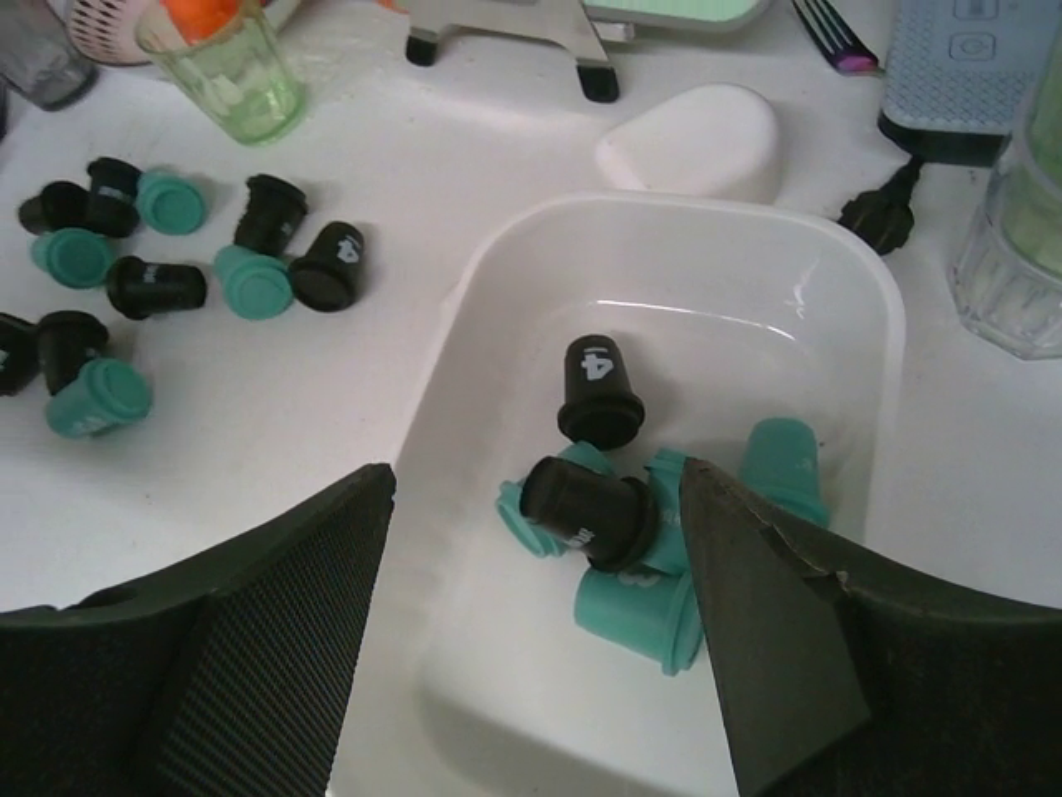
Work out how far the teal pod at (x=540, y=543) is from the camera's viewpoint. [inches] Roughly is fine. I'd estimate 10 in.
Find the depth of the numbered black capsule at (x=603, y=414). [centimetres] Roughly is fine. Somewhere near 27 cm.
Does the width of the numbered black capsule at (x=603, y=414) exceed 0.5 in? yes
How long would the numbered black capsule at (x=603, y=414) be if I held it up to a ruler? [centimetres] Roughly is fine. Somewhere around 5 cm.
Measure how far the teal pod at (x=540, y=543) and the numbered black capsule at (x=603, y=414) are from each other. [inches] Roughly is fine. I'd say 2 in.
